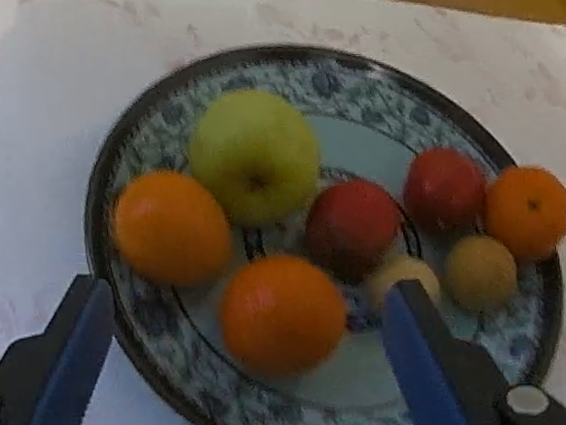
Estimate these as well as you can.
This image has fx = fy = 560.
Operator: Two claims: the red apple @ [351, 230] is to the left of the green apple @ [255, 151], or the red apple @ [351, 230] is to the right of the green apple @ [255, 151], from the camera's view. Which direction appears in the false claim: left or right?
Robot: left
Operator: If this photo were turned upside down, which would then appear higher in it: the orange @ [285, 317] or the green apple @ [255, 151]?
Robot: the orange
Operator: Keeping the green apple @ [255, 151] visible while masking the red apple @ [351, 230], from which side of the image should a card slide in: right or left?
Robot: right
